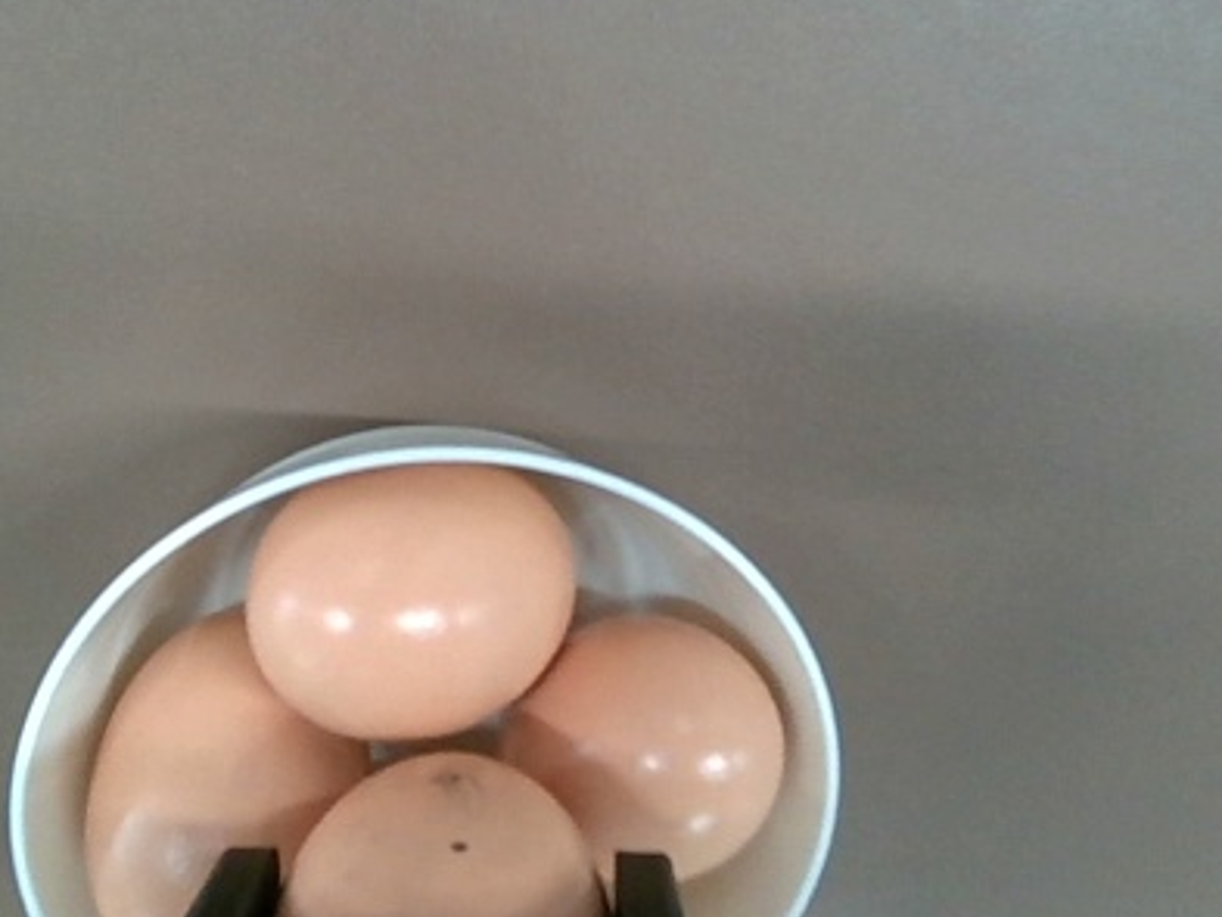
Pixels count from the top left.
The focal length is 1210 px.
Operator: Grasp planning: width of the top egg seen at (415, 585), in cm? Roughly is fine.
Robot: 5
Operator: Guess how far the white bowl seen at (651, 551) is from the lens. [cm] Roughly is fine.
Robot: 20
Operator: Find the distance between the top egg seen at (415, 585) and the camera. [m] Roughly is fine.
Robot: 0.16
